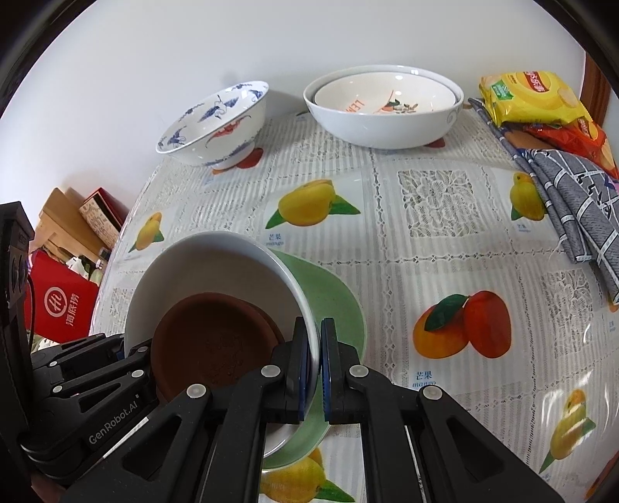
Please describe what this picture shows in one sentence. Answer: The picture shows a black robotic gripper at a white bowl holding a brown bowl, on a table with a fruit-patterned covering, other bowls, packaged items and folded fabric.
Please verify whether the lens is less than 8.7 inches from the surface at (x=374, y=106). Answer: no
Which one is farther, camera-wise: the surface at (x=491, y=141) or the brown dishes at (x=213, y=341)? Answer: the surface at (x=491, y=141)
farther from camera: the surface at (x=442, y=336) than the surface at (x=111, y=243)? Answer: no
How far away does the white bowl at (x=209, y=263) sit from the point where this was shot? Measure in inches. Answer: 5.3 inches
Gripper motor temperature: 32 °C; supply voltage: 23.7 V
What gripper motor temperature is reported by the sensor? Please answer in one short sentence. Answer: The reported gripper motor temperature is 32 °C.
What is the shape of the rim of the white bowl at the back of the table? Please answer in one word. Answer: Round
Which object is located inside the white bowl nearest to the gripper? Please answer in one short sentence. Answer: A brown bowl is inside the white bowl nearest to the gripper.
